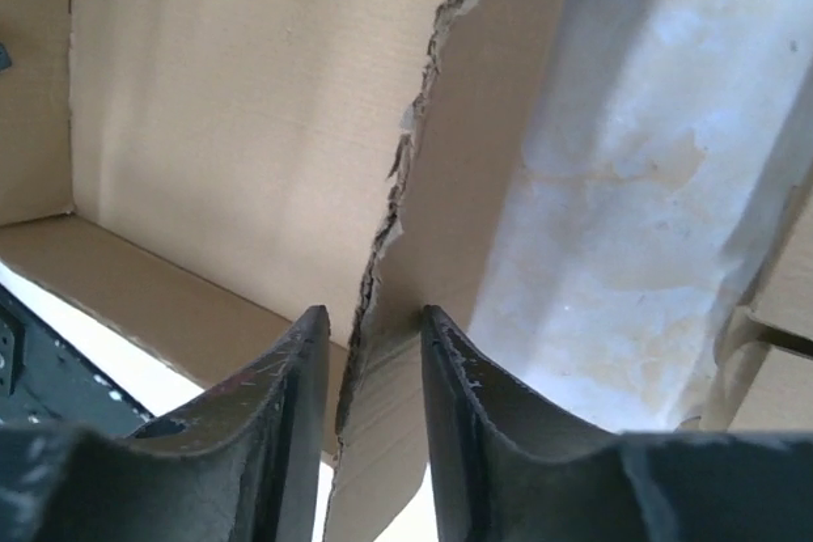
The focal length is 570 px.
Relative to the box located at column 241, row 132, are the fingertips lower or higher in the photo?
lower

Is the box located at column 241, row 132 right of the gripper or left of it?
left

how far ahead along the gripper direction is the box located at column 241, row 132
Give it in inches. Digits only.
5.3

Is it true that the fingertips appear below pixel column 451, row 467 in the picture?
no

